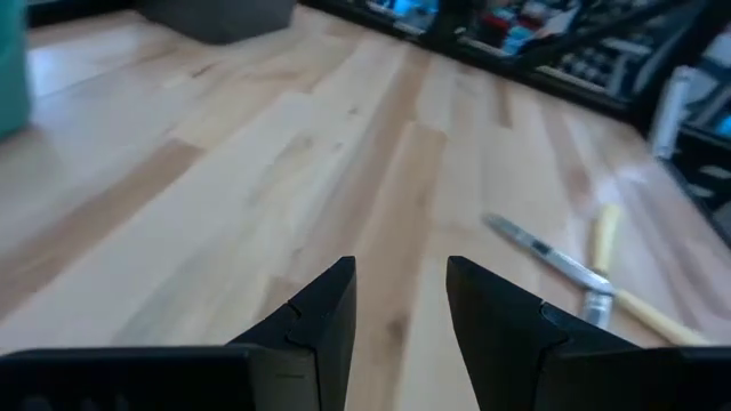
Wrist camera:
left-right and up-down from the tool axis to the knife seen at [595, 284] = 16 centimetres right; 9 centimetres down
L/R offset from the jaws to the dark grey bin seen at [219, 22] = 18 centimetres left
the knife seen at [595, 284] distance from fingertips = 24 centimetres
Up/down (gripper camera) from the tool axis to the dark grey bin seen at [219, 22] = up
